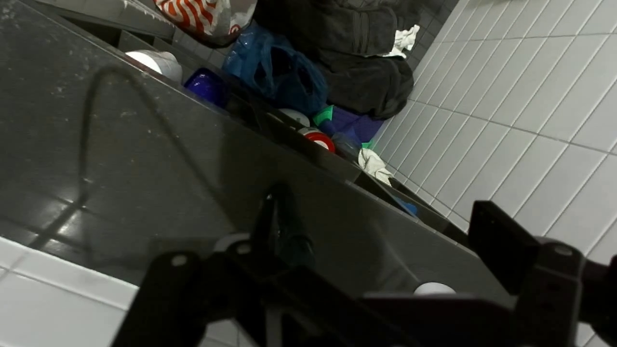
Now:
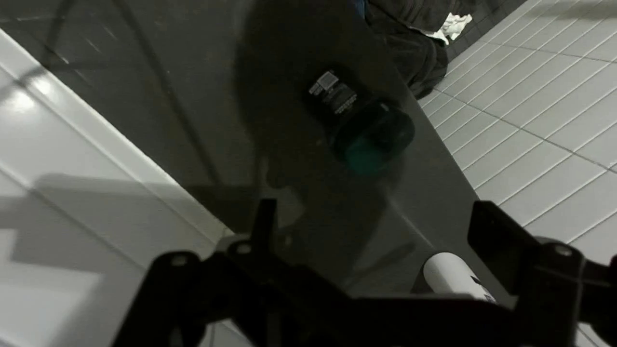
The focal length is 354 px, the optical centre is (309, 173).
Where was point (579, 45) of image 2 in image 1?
[518, 26]
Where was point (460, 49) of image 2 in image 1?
[420, 55]
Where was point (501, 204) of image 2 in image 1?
[494, 201]
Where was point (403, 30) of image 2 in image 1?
[361, 60]
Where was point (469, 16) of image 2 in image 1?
[416, 26]
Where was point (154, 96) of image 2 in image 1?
[153, 253]
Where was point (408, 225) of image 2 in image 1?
[386, 273]
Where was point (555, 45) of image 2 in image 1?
[498, 31]
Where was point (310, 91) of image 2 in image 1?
hidden
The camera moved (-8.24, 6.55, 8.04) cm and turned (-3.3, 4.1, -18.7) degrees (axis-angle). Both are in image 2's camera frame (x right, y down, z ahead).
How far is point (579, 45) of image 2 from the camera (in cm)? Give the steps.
Same point in image 1: (518, 26)
Lens distortion: small
Corrected for the turn = (518, 26) rotated by (3.3, -4.1, 18.7) degrees = (527, 79)
Disparity in x = 527 − 579 = -52 px
Pixels from centre = 527 − 309 = 218 px
Depth = (focal length × move right − pixels from centre × move ahead) / disparity = (354 × (-8.24) − 218 × 8.04) / (-52) = (-2916.96 − 1752.72) / (-52) = -4669.68 / (-52) = 89.8 cm
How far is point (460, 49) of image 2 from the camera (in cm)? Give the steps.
Same point in image 1: (420, 55)
Lens distortion: small
Corrected for the turn = (420, 55) rotated by (3.3, -4.1, 18.7) degrees = (430, 73)
Disparity in x = 430 − 460 = -30 px
Pixels from centre = 430 − 309 = 121 px
Depth = (focal length × move right − pixels from centre × move ahead) / disparity = (354 × (-8.24) − 121 × 8.04) / (-30) = (-2916.96 − 972.84) / (-30) = -3889.8 / (-30) = 129.7 cm
